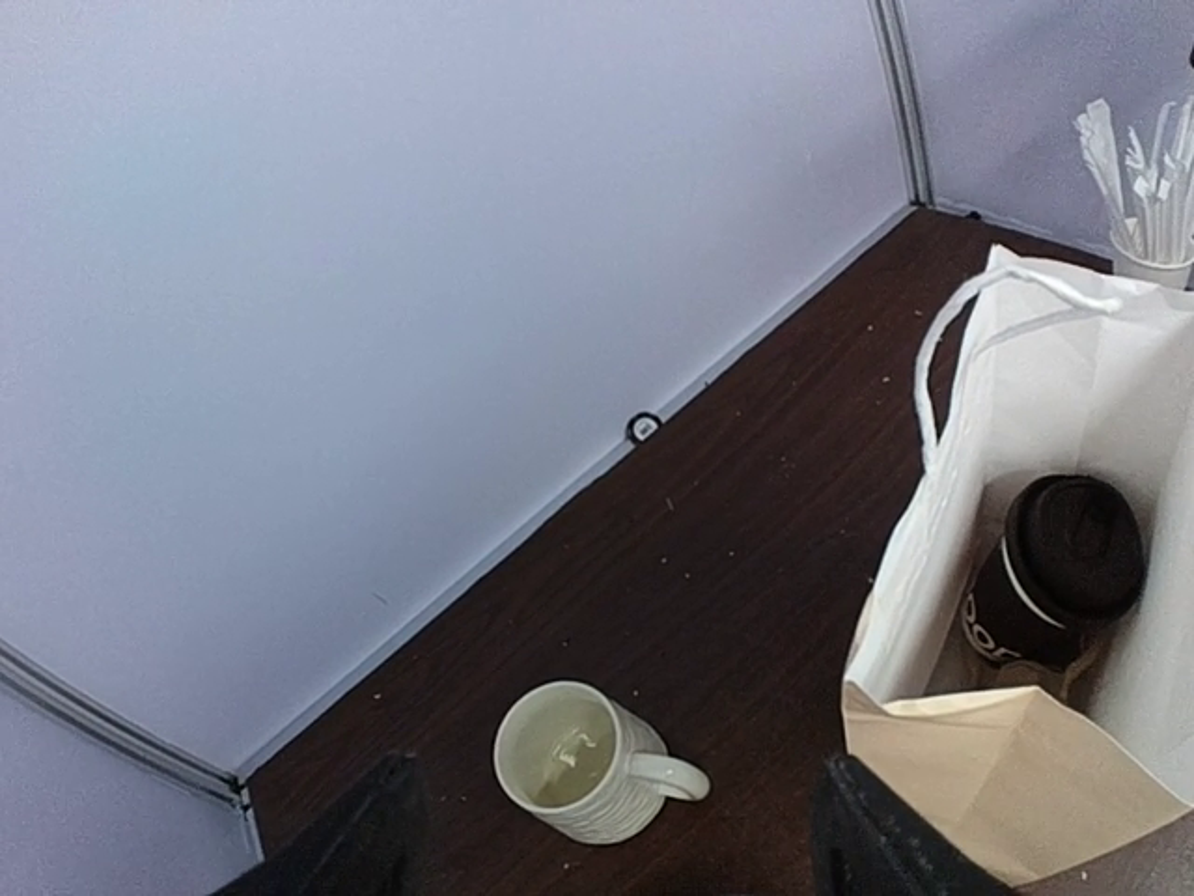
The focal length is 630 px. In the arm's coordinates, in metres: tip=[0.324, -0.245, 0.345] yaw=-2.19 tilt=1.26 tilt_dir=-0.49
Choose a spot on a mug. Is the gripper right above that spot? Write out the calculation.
Mug: at (583, 764)
Going straight down, the gripper lands: below the image
Error right in the image ≈ -0.156 m
Error up in the image ≈ 0.128 m
Image right, in the arm's axes = (cos(yaw), sin(yaw)) = (cos(-2.19), sin(-2.19)) = (-0.580, -0.814)
Image up, in the arm's axes = (-sin(yaw), cos(yaw)) = (0.814, -0.580)
Move = error right × image right + error up × image up = -0.156 × (-0.580, -0.814) + 0.128 × (0.814, -0.580) = (0.195, 0.053) m
Goal = tip + move = (0.324, -0.245) + (0.195, 0.053) = (0.519, -0.192) m
Distance to move = √(0.195² + 0.053²) = 0.202 m
Lined up (within 0.02 m)? 0.202 ≥ 0.02, so no
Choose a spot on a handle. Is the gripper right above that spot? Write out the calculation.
Handle: at (678, 779)
Going straight down, the gripper lands: below the image
Error right in the image ≈ -0.068 m
Error up in the image ≈ 0.089 m
Image right, in the arm's axes = (cos(yaw), sin(yaw)) = (cos(-2.19), sin(-2.19)) = (-0.580, -0.814)
Image up, in the arm's axes = (-sin(yaw), cos(yaw)) = (0.814, -0.580)
Move = error right × image right + error up × image up = -0.068 × (-0.580, -0.814) + 0.089 × (0.814, -0.580) = (0.112, 0.004) m
Goal = tip + move = (0.324, -0.245) + (0.112, 0.004) = (0.436, -0.241) m
Distance to move = √(0.112² + 0.004²) = 0.112 m
Lined up (within 0.02 m)? 0.112 ≥ 0.02, so no
